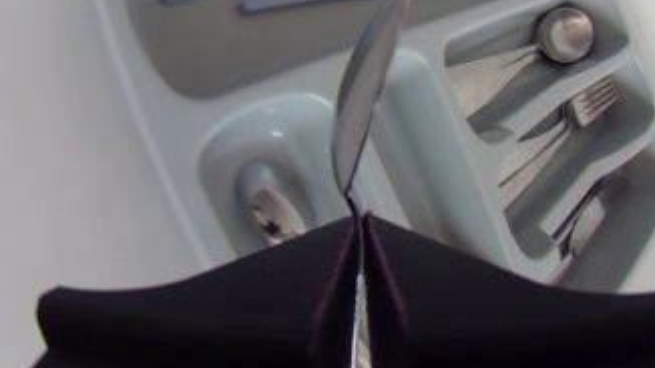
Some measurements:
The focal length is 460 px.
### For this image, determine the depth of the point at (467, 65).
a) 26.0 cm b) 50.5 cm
a

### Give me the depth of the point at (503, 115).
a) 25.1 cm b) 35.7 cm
a

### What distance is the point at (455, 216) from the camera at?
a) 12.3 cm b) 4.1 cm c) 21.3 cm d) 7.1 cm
c

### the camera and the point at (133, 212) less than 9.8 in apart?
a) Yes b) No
a

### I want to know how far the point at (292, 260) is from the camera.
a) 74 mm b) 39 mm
a

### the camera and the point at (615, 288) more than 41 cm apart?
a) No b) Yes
a

